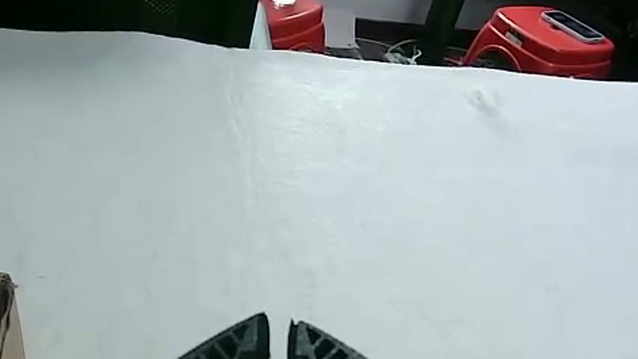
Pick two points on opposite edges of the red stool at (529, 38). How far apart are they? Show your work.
Real span ≈ 28.5 cm
Edge pixels: (480, 33), (612, 48)
Span in pixels = √((612 - 480)² + (48 - 33)²) = 133 px
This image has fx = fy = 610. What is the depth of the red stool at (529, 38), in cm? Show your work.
Distance = focal length · real span / span in pixels = 610 · 28.5 / 133 = 130.7 cm
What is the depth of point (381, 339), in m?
0.27
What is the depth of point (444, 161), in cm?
37.9
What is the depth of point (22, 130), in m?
0.33
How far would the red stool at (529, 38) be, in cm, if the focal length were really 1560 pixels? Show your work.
Distance = focal length · real span / span in pixels = 1560 · 28.5 / 133 = 334.3 cm
